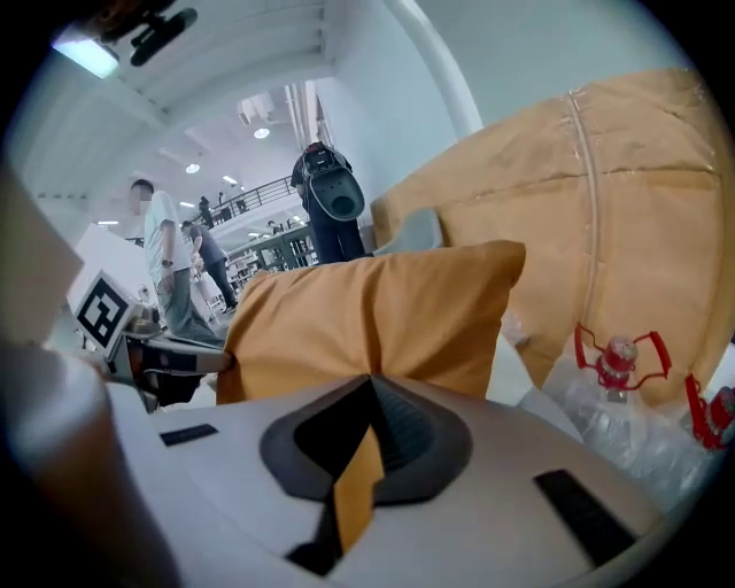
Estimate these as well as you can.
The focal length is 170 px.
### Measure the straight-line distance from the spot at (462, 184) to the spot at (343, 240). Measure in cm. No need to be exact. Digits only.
100

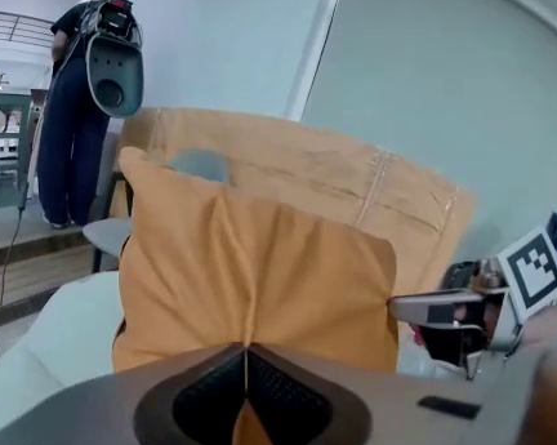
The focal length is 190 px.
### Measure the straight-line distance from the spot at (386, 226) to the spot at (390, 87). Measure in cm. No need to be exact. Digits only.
70

